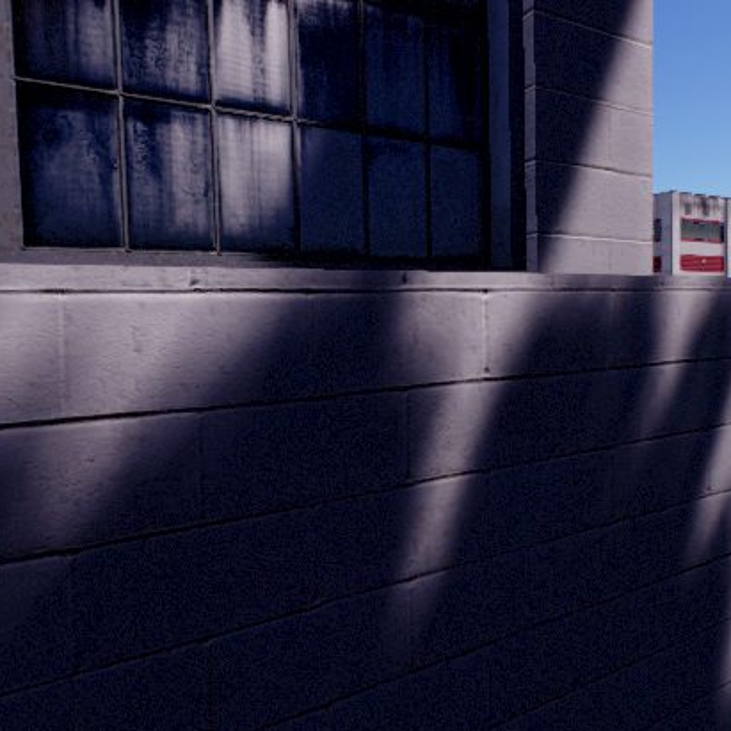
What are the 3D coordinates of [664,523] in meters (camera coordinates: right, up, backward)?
(0.87, -0.46, -1.61)

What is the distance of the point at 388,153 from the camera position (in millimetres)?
1528

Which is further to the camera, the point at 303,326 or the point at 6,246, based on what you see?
the point at 6,246

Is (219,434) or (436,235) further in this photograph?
(436,235)

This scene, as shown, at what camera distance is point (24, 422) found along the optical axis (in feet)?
3.08

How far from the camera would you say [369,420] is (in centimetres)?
119

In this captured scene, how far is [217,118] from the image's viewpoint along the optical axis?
52.8 inches

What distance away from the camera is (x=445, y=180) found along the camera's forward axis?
161 centimetres

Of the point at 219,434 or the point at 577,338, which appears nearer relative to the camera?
the point at 219,434

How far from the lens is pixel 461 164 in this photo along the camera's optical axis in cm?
163

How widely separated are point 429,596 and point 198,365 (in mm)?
718

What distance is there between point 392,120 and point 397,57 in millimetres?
172

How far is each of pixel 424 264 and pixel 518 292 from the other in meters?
0.35

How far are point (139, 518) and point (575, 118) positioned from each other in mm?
1540

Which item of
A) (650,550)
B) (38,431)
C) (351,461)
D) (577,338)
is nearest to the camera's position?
(38,431)

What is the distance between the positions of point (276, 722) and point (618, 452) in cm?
103

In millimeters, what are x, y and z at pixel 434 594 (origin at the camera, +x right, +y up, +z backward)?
(159, -510, -1287)

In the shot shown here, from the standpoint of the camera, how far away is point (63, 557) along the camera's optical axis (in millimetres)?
976

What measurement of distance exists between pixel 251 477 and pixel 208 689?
39 cm

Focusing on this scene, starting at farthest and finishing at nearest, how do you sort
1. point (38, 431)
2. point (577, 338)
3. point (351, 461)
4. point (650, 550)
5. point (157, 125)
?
1. point (650, 550)
2. point (577, 338)
3. point (157, 125)
4. point (351, 461)
5. point (38, 431)

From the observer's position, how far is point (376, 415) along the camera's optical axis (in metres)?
1.19

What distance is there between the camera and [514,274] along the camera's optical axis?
132 cm

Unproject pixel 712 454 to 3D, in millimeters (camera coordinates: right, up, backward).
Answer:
(1065, -271, -1682)
